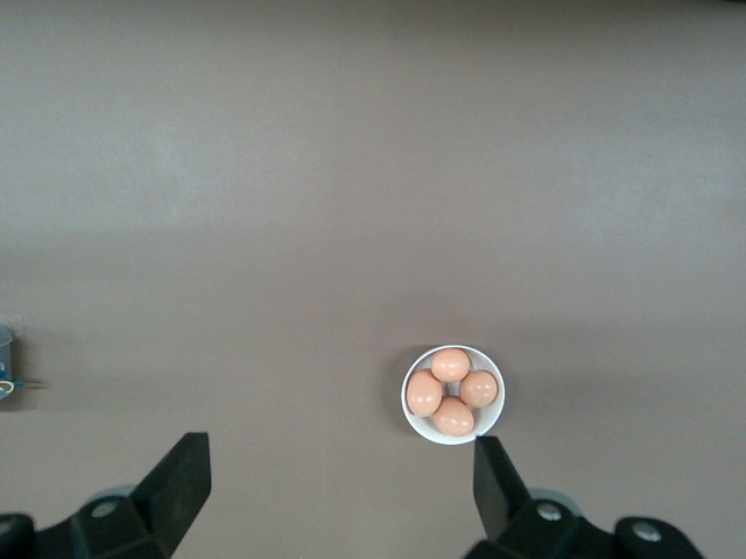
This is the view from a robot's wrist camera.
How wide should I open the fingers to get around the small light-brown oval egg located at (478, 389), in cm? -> 4.4 cm
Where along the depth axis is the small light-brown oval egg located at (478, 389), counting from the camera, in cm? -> 51.8 cm
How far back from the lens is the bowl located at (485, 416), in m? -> 0.528 m
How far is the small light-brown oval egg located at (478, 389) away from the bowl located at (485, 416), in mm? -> 37 mm
